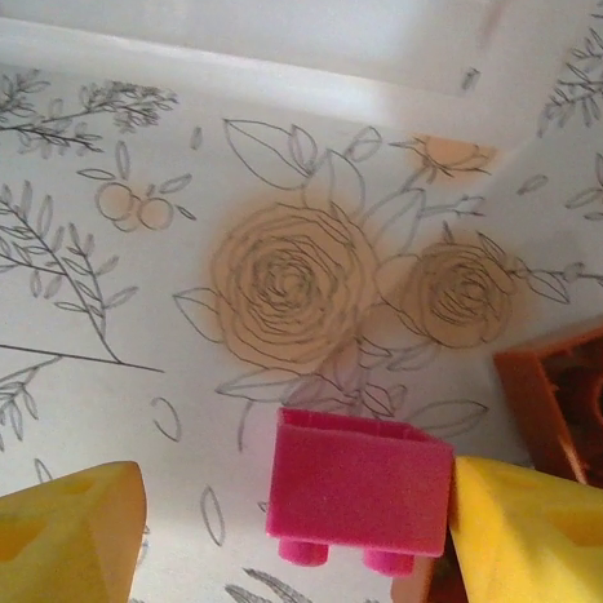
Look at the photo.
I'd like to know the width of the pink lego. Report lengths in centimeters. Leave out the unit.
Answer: 3.1
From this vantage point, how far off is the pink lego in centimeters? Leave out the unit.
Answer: 8.8
